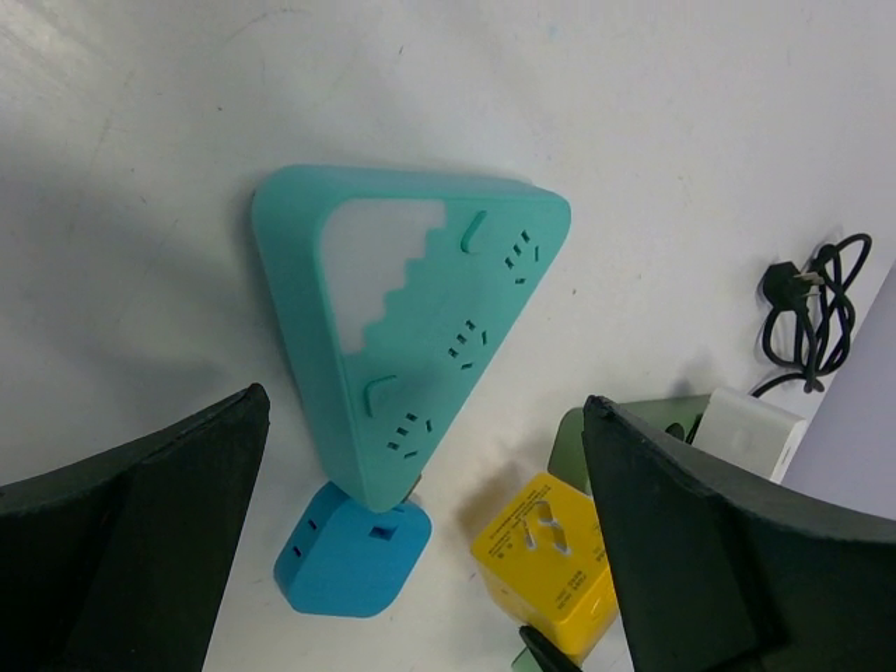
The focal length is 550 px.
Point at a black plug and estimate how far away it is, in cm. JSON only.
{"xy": [786, 283], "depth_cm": 45.7}
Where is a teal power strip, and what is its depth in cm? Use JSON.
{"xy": [384, 398], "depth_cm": 19.0}
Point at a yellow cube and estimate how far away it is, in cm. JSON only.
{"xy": [539, 553], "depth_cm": 26.5}
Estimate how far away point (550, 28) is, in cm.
23.6
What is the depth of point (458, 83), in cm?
21.5
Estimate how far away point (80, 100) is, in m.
0.143
